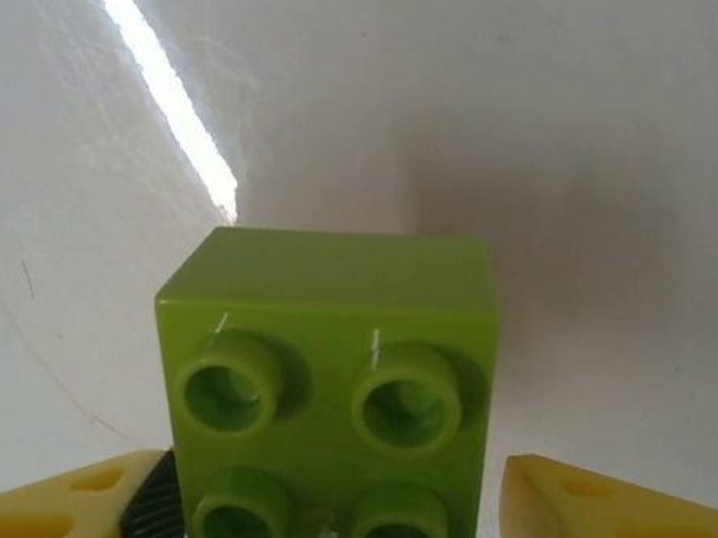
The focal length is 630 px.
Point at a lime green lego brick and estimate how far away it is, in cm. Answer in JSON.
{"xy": [328, 358], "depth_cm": 6.7}
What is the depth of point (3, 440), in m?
0.149
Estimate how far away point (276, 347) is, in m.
0.067
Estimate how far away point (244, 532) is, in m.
0.076
